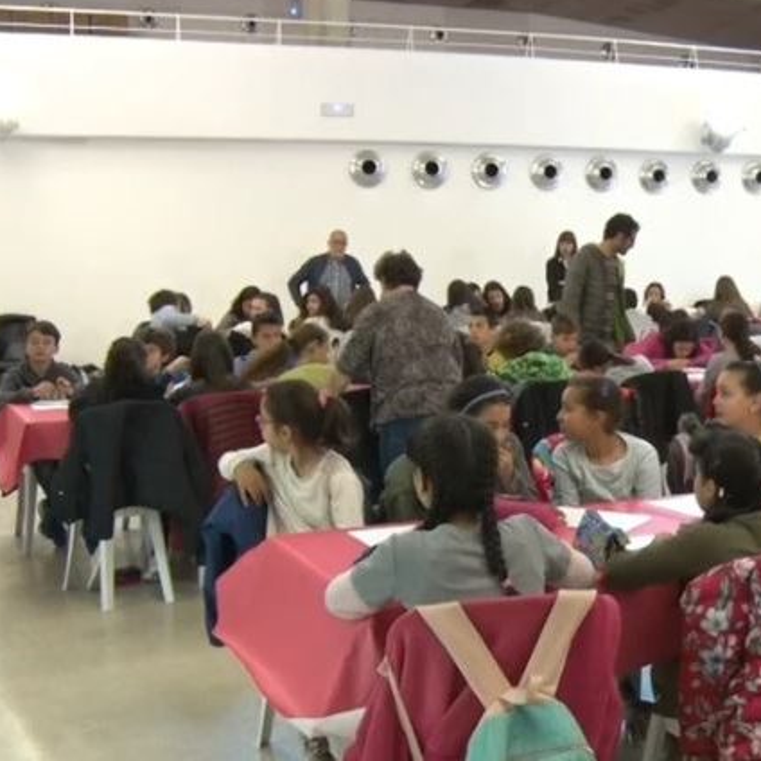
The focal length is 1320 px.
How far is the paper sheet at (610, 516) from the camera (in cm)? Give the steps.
Opposite edges: (560, 512), (652, 519)
Physical size ≈ 23.7 cm
Size in the image = √((652 − 560)² + (519 − 512)²) = 92 px
Depth = focal length × physical size / size in the image = 1320 × 23.7 / 92 = 340.0 cm
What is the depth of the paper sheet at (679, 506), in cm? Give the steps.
Opposite edges: (650, 505), (699, 505)
Physical size ≈ 13.4 cm
Size in the image = 699 − 650 = 49 px
Depth = focal length × physical size / size in the image = 1320 × 13.4 / 49 = 361.0 cm
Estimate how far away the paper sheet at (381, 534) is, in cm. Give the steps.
Opposite edges: (352, 537), (416, 524)
Physical size ≈ 15.7 cm
Size in the image = √((416 − 352)² + (537 − 524)²) = 65 px
Depth = focal length × physical size / size in the image = 1320 × 15.7 / 65 = 318.8 cm
